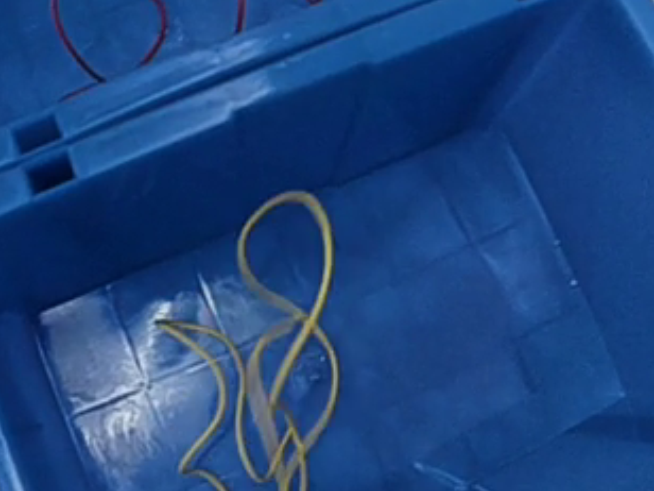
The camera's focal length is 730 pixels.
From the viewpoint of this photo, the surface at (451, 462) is 10.6 inches away.
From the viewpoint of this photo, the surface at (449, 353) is 10.9 inches away.
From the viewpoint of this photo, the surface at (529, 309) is 11.1 inches away.
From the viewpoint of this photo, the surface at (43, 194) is 6.5 inches away.
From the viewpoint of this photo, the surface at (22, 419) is 8.7 inches away.
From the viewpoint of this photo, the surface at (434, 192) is 11.3 inches away.
